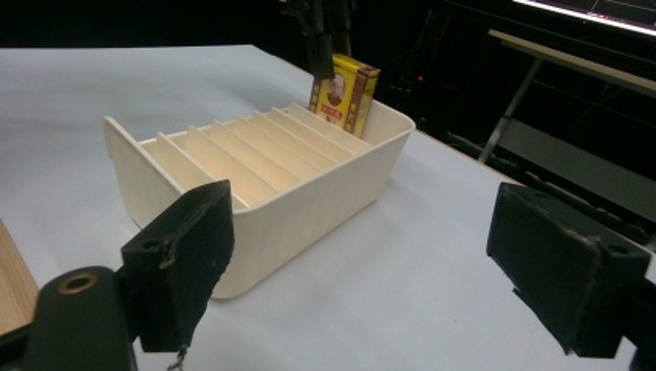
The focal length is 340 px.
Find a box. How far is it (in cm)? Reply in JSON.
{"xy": [342, 95], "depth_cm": 33.0}
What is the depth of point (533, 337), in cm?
26.7
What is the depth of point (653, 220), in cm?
173.7
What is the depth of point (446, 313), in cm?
26.7
